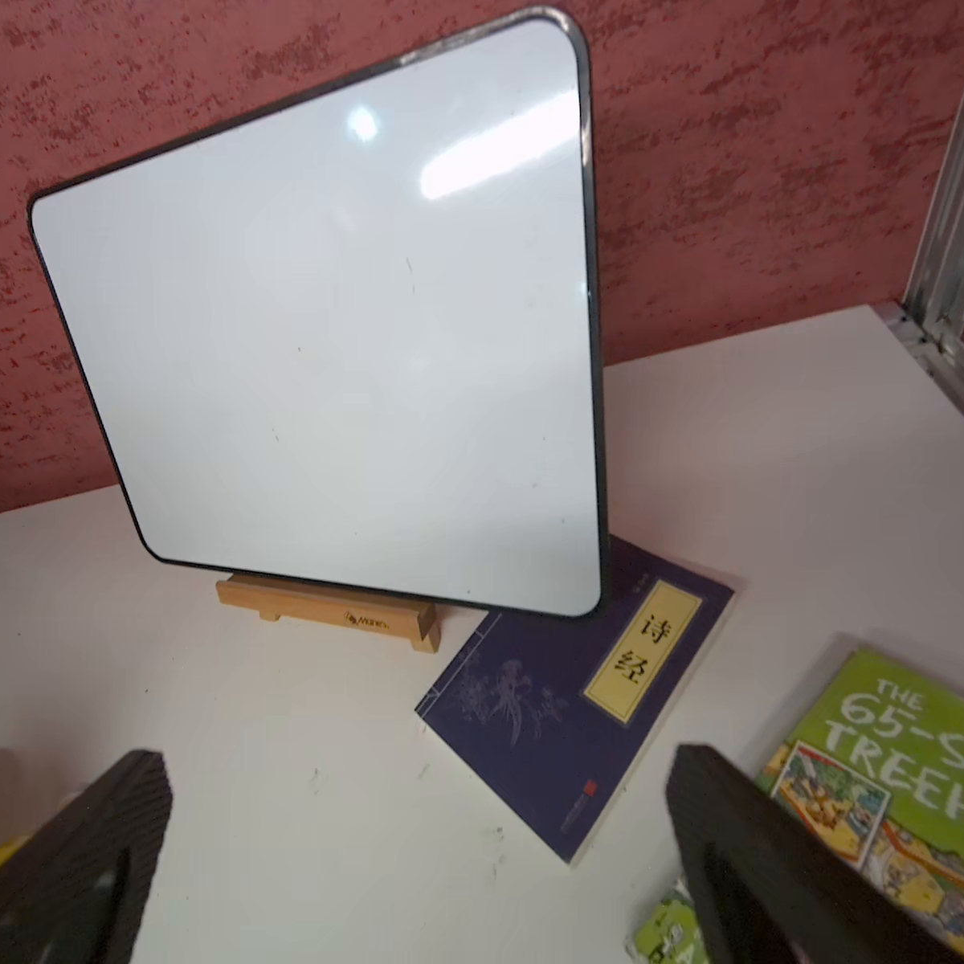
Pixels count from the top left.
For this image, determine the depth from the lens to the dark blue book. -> ~0.350m
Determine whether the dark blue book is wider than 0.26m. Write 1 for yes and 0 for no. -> 0
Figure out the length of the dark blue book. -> ~0.182m
